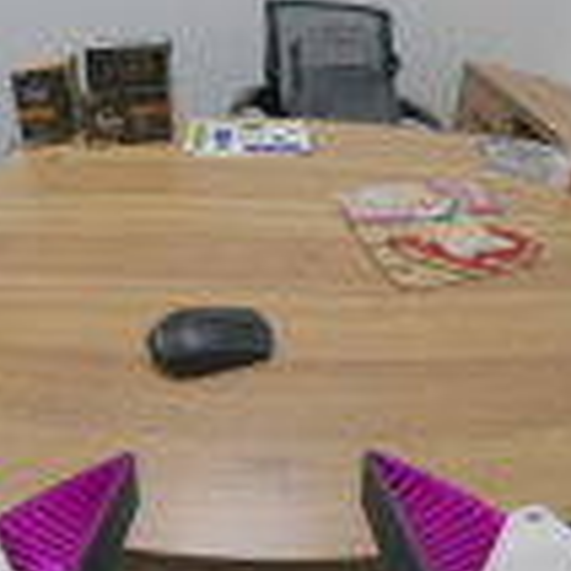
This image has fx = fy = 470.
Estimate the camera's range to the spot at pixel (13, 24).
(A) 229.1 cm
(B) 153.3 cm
(B)
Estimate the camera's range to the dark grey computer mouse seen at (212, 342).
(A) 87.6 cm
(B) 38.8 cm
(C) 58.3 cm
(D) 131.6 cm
(B)
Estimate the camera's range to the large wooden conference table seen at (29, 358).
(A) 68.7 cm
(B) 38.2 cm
(B)
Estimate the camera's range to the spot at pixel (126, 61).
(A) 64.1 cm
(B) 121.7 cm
(A)
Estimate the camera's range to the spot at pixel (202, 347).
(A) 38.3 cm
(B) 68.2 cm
(A)
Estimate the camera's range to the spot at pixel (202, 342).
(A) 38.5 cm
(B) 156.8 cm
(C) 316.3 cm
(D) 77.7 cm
(A)
